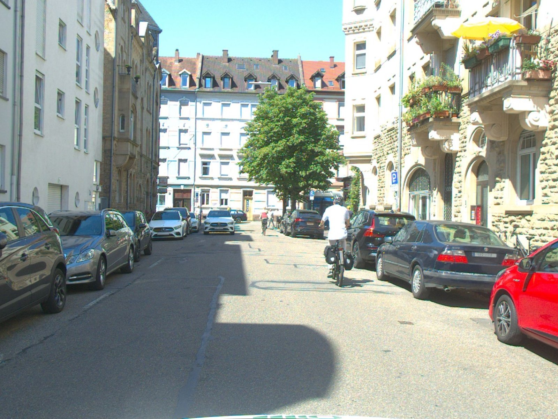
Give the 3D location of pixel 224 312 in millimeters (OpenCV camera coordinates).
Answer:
(-810, 1454, 8336)

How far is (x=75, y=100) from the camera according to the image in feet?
83.1

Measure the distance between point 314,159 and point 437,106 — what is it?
941 inches

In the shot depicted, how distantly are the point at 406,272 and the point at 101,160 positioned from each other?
22.5 m

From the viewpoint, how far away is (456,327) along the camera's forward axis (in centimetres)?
785

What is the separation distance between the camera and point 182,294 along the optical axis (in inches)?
391

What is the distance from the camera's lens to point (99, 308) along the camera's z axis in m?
8.65

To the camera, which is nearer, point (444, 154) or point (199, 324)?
point (199, 324)

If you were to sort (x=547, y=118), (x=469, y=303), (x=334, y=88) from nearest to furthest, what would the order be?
(x=469, y=303) < (x=547, y=118) < (x=334, y=88)

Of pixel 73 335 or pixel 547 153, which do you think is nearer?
pixel 73 335

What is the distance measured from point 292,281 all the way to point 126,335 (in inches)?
224

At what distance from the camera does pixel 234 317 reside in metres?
7.94

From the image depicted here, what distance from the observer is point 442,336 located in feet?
23.6

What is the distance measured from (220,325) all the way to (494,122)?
38.1 ft

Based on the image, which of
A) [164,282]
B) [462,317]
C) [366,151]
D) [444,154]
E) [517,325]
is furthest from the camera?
[366,151]

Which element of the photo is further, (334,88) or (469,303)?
(334,88)

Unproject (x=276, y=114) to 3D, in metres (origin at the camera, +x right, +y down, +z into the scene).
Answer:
(-0.24, -6.89, 42.58)

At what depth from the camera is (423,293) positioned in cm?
1040

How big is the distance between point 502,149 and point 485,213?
2447 millimetres

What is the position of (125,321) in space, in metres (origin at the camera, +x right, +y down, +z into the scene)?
(-2.09, 1.44, 7.62)

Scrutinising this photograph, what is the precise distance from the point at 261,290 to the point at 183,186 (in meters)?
61.5

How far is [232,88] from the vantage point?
71686 mm

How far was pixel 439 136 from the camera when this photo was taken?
19515 mm
